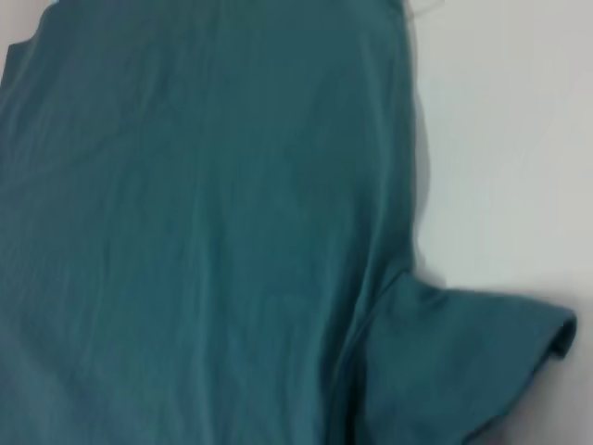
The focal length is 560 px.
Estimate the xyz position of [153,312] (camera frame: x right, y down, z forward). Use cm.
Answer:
(-9.4, 5.5, 35.5)

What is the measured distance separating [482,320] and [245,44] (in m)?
0.28

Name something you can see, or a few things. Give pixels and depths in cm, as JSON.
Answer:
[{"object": "shirt", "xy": [185, 231], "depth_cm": 36.9}]

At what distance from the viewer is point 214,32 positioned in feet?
1.46

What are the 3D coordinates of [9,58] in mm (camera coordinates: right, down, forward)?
(-357, -203, 691)

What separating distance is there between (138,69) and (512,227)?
1.234ft

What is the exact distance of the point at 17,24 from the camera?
0.77 meters

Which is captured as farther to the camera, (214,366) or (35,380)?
(35,380)

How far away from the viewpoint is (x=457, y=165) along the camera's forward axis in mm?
268

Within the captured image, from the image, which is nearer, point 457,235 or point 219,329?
point 457,235

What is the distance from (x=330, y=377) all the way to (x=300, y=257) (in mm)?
69

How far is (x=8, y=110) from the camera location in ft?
2.08

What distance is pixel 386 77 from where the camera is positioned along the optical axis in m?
0.32

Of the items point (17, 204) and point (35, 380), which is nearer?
point (35, 380)

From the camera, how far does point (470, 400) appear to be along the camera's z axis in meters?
0.22

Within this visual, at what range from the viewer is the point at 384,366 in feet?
0.81

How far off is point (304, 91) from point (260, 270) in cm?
11.9

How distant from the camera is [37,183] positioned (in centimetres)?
52.6
